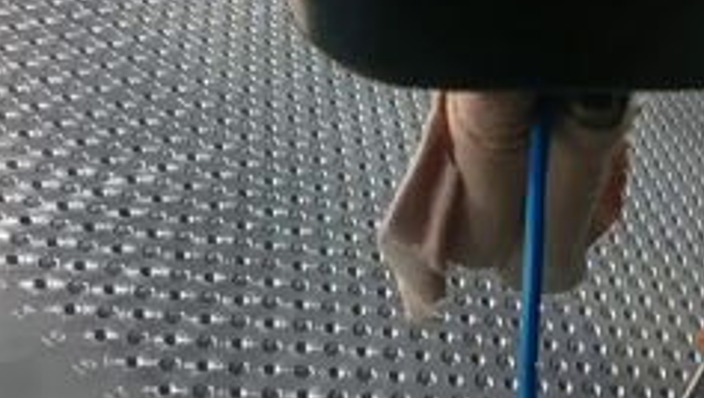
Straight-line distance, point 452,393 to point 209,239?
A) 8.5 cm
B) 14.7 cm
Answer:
B)
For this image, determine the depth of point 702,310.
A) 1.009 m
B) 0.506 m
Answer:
B)
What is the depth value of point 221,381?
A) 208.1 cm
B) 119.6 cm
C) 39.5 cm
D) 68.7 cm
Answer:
C)
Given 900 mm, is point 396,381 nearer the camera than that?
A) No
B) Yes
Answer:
B)
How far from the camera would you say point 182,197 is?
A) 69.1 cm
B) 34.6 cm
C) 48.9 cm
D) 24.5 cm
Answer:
C)
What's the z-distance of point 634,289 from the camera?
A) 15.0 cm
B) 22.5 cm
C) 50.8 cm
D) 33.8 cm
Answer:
C)
